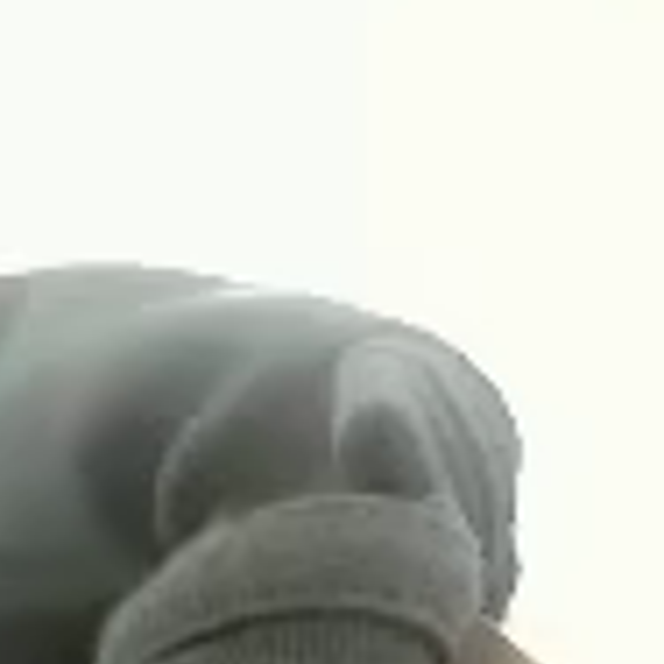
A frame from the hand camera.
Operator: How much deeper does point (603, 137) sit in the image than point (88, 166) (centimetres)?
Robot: ~10.7 cm.
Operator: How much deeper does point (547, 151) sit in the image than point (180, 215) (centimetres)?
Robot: ~7.9 cm.
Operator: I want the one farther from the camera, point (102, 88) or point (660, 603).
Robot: Point (660, 603).
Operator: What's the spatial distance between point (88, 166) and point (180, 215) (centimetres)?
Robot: ~2.9 cm.
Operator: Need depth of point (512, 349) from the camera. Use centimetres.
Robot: ~52.0 cm.
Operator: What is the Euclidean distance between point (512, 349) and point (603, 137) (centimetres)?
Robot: ~8.8 cm.
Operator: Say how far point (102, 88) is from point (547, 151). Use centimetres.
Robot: ~15.7 cm.
